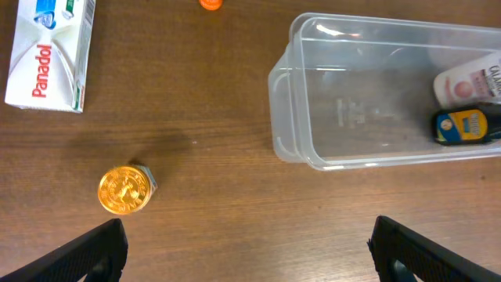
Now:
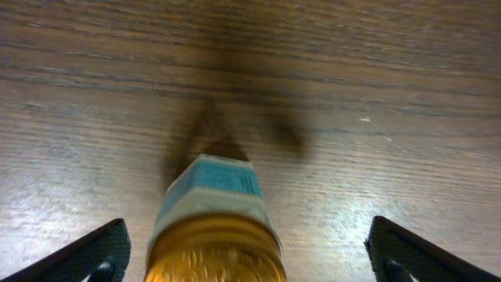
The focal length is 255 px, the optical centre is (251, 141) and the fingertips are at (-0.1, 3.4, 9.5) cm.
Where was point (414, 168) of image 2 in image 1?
[225, 161]
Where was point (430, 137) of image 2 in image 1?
[227, 146]
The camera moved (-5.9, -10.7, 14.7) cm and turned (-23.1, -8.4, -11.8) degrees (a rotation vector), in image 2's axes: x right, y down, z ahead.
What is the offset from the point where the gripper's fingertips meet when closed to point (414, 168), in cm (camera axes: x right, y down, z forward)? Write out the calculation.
In image 1: (225, 161)
Lens distortion: small
Without the rotation = (225, 161) rotated by (23.1, 8.4, 11.8) degrees = (270, 54)
Parallax in x = 270 - 414 = -144 px
Pixels from centre = 270 - 251 = 19 px
Depth = (focal length × move right - pixels from centre × move ahead) / parallax = (255 × (-5.9) - 19 × 14.7) / (-144) = (-1504.5 - 279.3) / (-144) = -1783.8 / (-144) = 12.4 cm
Right of the camera = (x - centre x) × depth / focal length = (414 - 251) × 12.4 / 255 = 7.9 cm
Down from the camera = (y - centre y) × depth / focal length = (168 - 141) × 12.4 / 255 = 1.3 cm
From the fingertips = (right, down, depth) - fingertips = (7.9, 1.3, 12.4) - (-0.1, 3.4, 9.5) = (8.0, -2.1, 2.9) cm
Between the fingers? no
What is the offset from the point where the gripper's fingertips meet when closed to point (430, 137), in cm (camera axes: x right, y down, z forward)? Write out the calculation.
In image 1: (227, 146)
Lens distortion: small
Without the rotation = (227, 146) rotated by (23.1, 8.4, 11.8) degrees = (275, 37)
Parallax in x = 275 - 430 = -155 px
Pixels from centre = 275 - 251 = 24 px
Depth = (focal length × move right - pixels from centre × move ahead) / parallax = (255 × (-5.9) - 24 × 14.7) / (-155) = (-1504.5 - 352.8) / (-155) = -1857.3 / (-155) = 12.0 cm
Right of the camera = (x - centre x) × depth / focal length = (430 - 251) × 12.0 / 255 = 8.4 cm
Down from the camera = (y - centre y) × depth / focal length = (137 - 141) × 12.0 / 255 = -0.2 cm
From the fingertips = (right, down, depth) - fingertips = (8.4, -0.2, 12.0) - (-0.1, 3.4, 9.5) = (8.5, -3.6, 2.5) cm
Between the fingers? no
